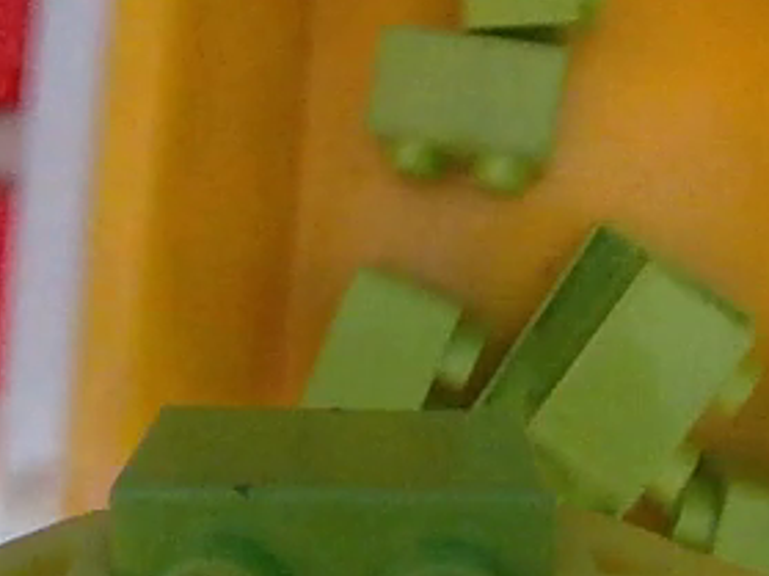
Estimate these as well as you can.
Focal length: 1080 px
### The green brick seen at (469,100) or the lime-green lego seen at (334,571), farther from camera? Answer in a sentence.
Ranking the green brick seen at (469,100) and the lime-green lego seen at (334,571) by depth, the farther comes out as the green brick.

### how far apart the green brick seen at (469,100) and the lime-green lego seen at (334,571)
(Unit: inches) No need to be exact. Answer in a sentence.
Between the green brick seen at (469,100) and the lime-green lego seen at (334,571), the distance is 5 inches.

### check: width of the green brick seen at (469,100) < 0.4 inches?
nope

